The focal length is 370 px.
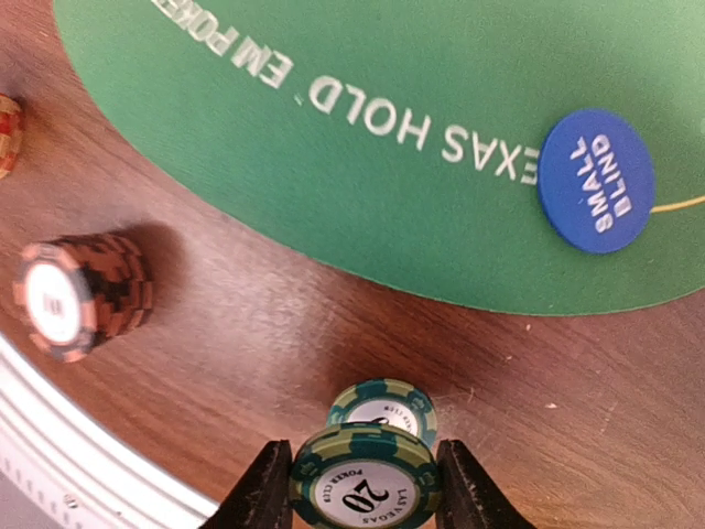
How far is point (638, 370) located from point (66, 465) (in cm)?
28.8

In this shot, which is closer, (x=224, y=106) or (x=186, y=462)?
(x=224, y=106)

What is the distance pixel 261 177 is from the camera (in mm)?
113

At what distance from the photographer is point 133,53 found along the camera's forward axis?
0.107 meters

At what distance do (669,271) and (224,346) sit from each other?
0.171m

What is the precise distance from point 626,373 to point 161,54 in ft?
0.705

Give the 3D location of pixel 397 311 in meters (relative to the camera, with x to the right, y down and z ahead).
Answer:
(0.013, 0.016, 0.120)

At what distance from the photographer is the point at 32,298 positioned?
0.090m

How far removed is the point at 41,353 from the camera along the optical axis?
0.436 feet

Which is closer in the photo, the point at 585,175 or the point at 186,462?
the point at 585,175

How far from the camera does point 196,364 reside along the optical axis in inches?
5.00

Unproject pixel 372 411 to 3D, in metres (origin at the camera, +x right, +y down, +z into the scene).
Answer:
(0.005, 0.048, 0.115)

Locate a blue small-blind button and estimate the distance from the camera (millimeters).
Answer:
[596,180], 102 millimeters

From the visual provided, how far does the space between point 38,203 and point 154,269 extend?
0.073 m

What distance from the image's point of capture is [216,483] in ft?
0.449

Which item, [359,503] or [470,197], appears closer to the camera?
[359,503]

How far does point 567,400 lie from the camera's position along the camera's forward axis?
0.401ft

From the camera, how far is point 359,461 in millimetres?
77
